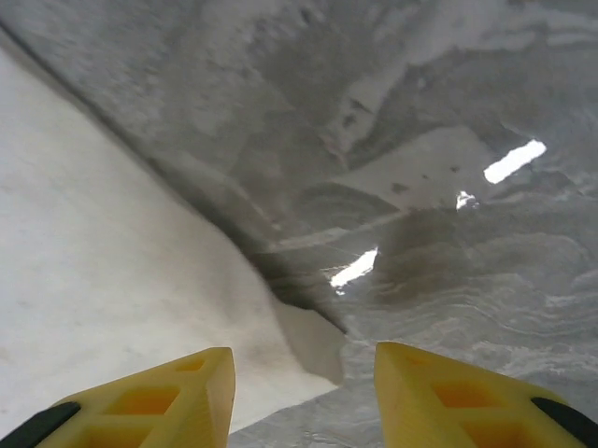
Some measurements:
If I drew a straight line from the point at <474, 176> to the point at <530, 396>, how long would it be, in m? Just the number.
0.046
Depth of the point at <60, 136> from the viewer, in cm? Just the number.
8.7
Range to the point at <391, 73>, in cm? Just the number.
7.6
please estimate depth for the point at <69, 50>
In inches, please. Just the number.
3.2
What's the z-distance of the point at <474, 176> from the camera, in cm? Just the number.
8.3
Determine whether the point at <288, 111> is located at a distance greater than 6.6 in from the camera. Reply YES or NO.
NO.
